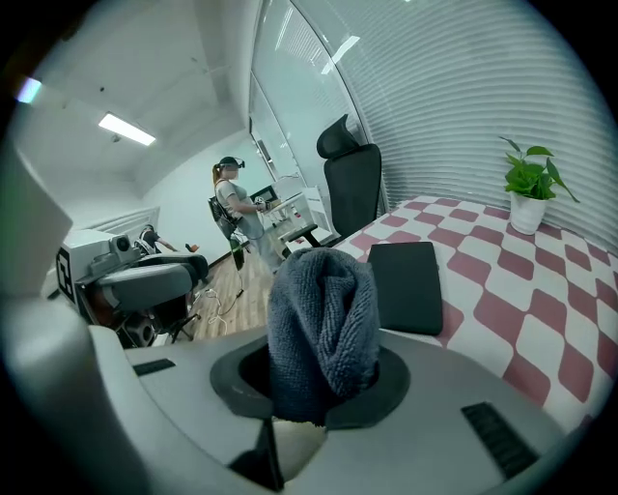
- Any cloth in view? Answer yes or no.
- Yes.
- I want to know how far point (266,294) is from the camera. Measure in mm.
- Roughly 1590 millimeters from the viewpoint.
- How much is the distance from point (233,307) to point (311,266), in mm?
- roughly 1941 millimeters
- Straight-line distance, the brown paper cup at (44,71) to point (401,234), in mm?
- I can't spot any brown paper cup.
